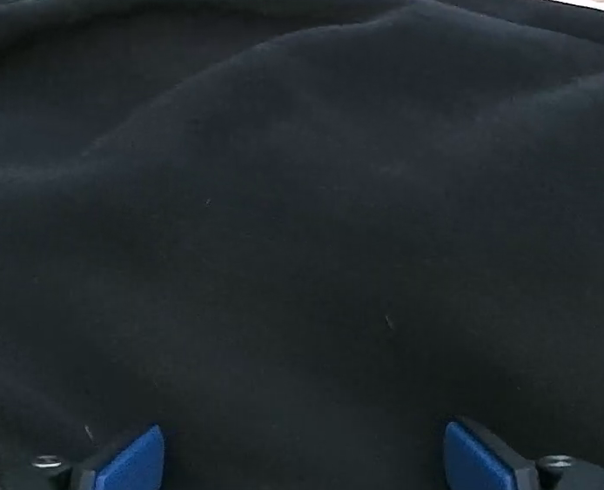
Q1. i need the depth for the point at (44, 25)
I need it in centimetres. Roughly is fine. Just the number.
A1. 21

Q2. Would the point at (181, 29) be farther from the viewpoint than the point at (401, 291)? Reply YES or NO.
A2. YES.

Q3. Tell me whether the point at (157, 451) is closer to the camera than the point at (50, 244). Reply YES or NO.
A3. YES.

